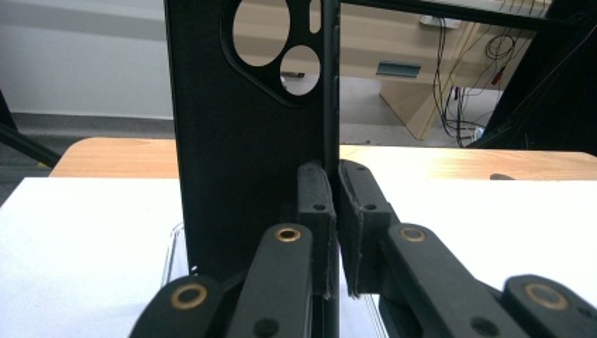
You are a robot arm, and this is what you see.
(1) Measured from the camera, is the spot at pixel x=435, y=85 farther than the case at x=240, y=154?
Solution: Yes
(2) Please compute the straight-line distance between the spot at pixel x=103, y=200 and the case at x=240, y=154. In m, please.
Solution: My estimate is 0.211 metres.
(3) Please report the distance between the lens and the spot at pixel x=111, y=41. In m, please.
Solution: About 1.112 metres.
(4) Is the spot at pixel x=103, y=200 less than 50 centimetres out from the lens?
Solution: Yes
